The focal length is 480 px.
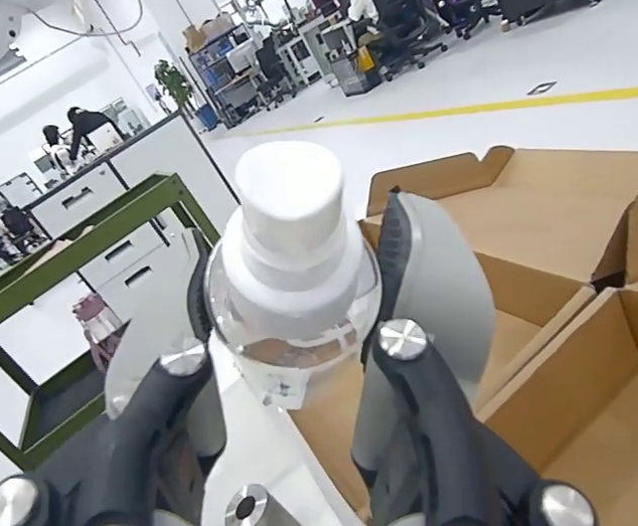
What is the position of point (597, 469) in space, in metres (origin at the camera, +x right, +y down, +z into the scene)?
(0.168, 0.126, 0.297)

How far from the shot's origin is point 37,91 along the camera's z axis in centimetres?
635.0

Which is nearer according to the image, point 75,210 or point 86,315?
point 86,315

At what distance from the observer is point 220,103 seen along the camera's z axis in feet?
22.067

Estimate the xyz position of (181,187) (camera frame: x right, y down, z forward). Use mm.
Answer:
(-319, -170, 1068)

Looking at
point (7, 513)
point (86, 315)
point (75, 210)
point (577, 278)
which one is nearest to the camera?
point (7, 513)

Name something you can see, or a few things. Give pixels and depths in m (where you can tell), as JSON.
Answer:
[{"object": "silver cylinder", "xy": [257, 518], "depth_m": 0.346}, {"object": "bottle", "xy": [295, 268]}]

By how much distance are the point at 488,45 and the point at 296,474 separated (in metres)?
4.174

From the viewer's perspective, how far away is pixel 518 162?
0.649 metres

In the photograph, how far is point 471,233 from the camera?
0.453 m

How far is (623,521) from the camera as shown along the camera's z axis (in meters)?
0.269

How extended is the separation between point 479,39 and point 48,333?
4.271m

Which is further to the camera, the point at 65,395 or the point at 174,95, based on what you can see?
the point at 174,95

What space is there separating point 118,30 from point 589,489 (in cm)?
756.6

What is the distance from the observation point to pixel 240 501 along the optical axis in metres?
0.366

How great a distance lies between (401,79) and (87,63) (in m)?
4.711

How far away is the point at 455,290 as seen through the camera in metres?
0.104

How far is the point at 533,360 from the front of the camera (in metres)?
0.301
